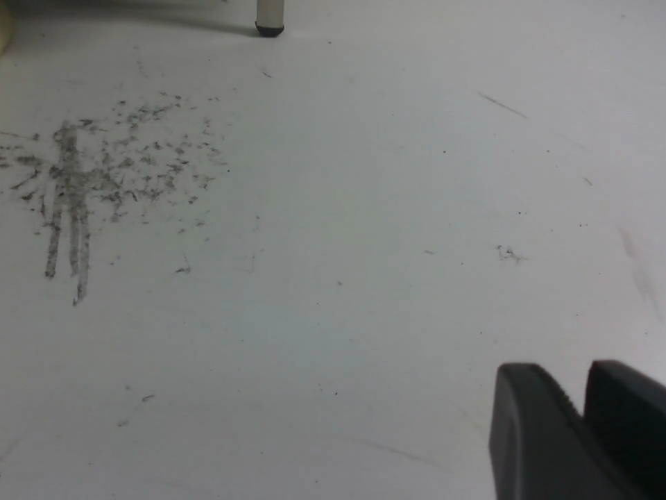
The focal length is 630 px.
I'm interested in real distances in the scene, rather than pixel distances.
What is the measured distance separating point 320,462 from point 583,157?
10.43 inches

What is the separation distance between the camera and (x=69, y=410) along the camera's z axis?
0.23m

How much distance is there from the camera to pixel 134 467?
0.22 metres

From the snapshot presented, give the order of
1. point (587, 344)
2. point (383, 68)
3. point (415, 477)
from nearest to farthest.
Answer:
1. point (415, 477)
2. point (587, 344)
3. point (383, 68)

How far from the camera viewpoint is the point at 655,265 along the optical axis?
0.33m

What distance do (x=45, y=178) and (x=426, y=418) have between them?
0.767 ft

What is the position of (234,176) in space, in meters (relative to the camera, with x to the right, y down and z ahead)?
(-0.055, -0.041, 0.349)

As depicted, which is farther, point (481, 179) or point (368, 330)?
point (481, 179)

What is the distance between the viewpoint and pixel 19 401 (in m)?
0.23

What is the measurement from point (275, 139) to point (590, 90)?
236mm

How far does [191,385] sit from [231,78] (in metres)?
0.25

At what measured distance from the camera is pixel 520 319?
29.1cm

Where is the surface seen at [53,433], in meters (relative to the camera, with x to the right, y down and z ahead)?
(-0.103, 0.067, 0.226)

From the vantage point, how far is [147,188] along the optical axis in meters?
0.34

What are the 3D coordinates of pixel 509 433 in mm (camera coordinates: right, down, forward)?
(29, 31, 106)

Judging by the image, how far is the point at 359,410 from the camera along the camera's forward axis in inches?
9.73

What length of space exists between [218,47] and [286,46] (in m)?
0.05

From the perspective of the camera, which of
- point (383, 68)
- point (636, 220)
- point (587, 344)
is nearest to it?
point (587, 344)

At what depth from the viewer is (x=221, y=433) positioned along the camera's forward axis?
233 mm

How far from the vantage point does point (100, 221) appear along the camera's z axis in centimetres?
31.2

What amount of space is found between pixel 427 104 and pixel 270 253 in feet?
0.60

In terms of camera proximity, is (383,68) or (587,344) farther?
(383,68)
